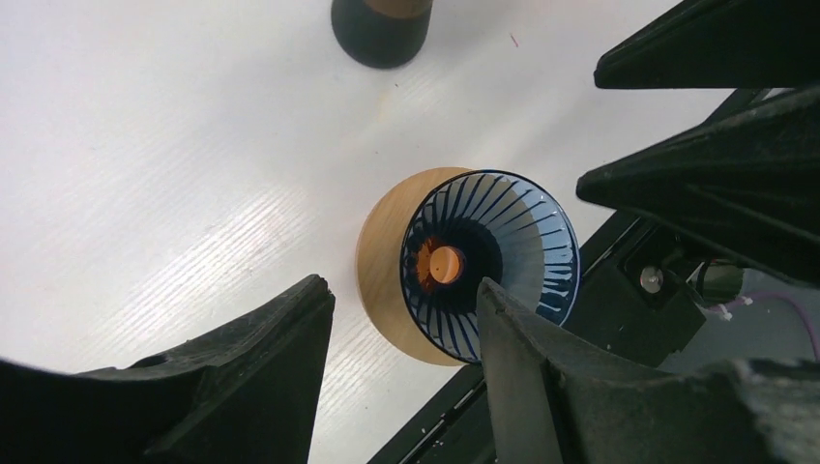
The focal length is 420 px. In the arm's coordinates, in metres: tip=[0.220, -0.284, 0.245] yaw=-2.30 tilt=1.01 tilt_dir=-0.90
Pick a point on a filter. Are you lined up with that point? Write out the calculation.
Filter: pixel (487, 227)
Spot straight below the gripper: (366, 281)
Error right in the picture ≈ 0.073 m
Error up in the picture ≈ 0.033 m
Picture right, in the arm's axes = (cos(yaw), sin(yaw)) = (cos(-2.30), sin(-2.30)) = (-0.666, -0.746)
Picture up, in the arm's axes = (-sin(yaw), cos(yaw)) = (0.746, -0.666)
Move = error right × picture right + error up × picture up = 0.073 × (-0.666, -0.746) + 0.033 × (0.746, -0.666) = (-0.024, -0.076) m
Target = tip + move = (0.220, -0.284) + (-0.024, -0.076) = (0.196, -0.360) m
Length of the move = √((-0.024)² + (-0.076)²) = 0.080 m
Lined up (within 0.02 m)? 0.080 ≥ 0.02, so no
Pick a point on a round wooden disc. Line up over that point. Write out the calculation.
Round wooden disc: pixel (380, 239)
Spot straight below the gripper: (366, 281)
Error right in the picture ≈ 0.008 m
Error up in the picture ≈ 0.024 m
Picture right, in the arm's axes = (cos(yaw), sin(yaw)) = (cos(-2.30), sin(-2.30)) = (-0.666, -0.746)
Picture up, in the arm's axes = (-sin(yaw), cos(yaw)) = (0.746, -0.666)
Move = error right × picture right + error up × picture up = 0.008 × (-0.666, -0.746) + 0.024 × (0.746, -0.666) = (0.013, -0.022) m
Target = tip + move = (0.220, -0.284) + (0.013, -0.022) = (0.233, -0.306) m
Length of the move = √(0.013² + (-0.022)²) = 0.026 m
Lined up before moving (within 0.02 m)? 0.026 ≥ 0.02, so no
